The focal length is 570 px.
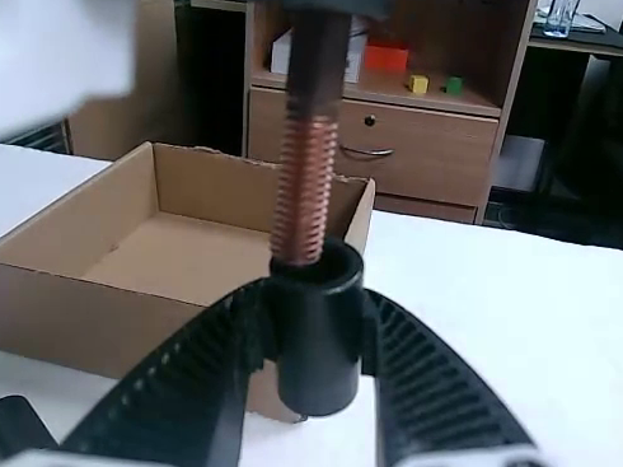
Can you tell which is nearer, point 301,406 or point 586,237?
point 301,406

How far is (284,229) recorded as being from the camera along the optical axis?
0.112 m

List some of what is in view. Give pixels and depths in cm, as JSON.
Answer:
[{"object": "loose black sleeve", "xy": [18, 424], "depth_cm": 22.2}]

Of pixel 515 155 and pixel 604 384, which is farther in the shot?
pixel 515 155

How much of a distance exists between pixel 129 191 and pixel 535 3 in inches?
37.53

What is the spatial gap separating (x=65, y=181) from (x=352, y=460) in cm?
32.2

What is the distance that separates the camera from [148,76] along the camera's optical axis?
1459 mm

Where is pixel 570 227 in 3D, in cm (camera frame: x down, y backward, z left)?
(-2.4, -217.8, -99.9)

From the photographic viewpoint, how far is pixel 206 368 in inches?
4.02

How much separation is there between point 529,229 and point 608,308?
1.882 metres

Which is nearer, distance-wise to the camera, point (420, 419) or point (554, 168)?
point (420, 419)

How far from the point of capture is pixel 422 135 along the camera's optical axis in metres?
1.184

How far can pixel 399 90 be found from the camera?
120.0 centimetres

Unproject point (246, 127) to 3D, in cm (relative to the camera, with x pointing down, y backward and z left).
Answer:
(-23.1, -125.2, 14.3)

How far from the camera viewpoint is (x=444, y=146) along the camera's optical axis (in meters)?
1.189

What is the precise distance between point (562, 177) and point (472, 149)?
1.031 meters

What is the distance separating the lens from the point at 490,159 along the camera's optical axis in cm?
118.4

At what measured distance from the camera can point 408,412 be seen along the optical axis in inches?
3.59
